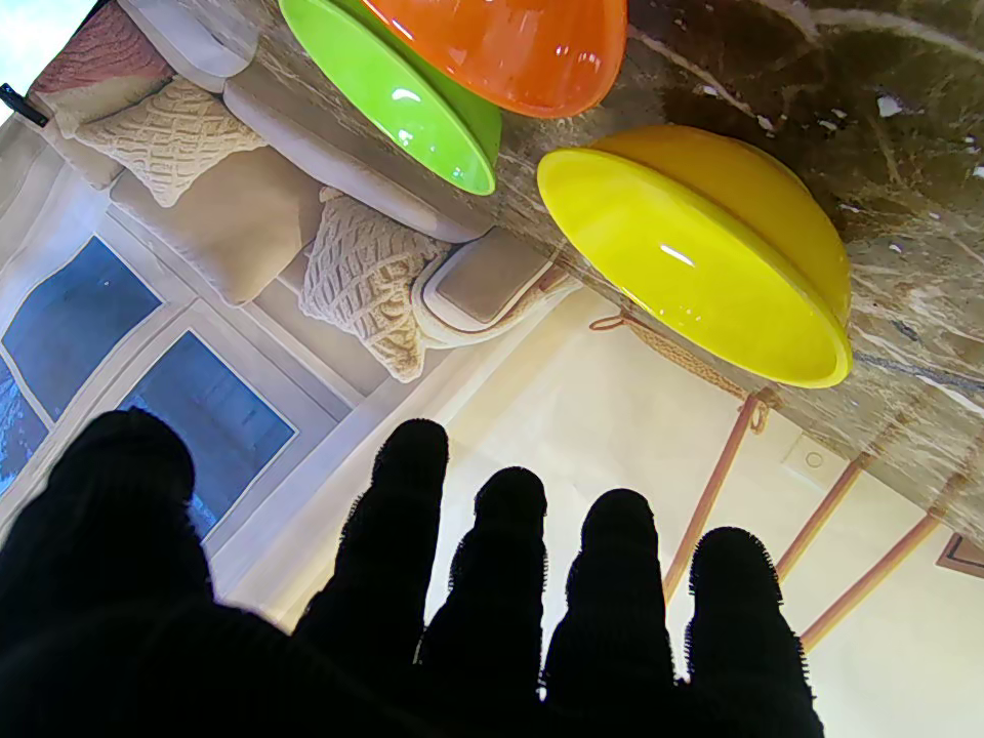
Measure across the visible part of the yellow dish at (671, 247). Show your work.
Actual size ≈ 10.5 cm
Edge pixels: (580, 149), (844, 324)
Size in pixels = √((844 - 580)² + (324 - 149)²) = 317 px
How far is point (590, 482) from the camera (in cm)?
52.0
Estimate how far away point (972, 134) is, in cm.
14.5
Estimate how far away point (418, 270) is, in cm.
65.8
